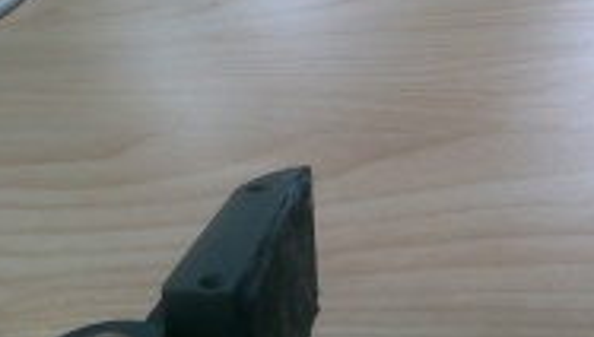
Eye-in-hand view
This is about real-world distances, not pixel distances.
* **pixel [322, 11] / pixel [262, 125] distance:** 8 cm
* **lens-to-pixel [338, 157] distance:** 21 cm
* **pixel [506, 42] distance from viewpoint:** 24 cm
